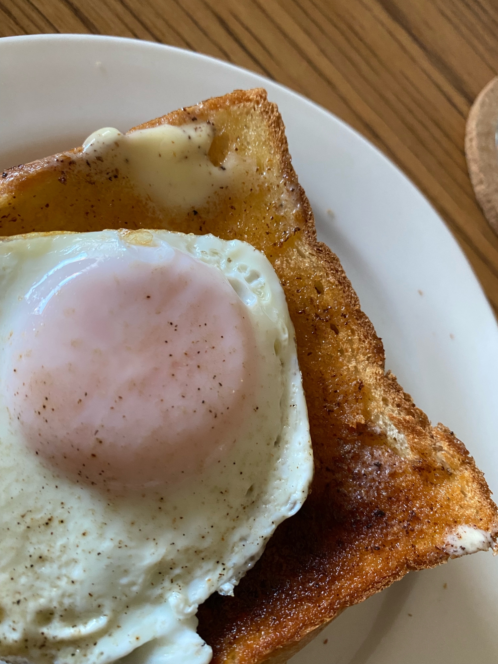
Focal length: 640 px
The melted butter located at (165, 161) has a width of 0.6 inches.
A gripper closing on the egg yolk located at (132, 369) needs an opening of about 1.6 inches.
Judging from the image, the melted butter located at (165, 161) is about 1.1 inches long.
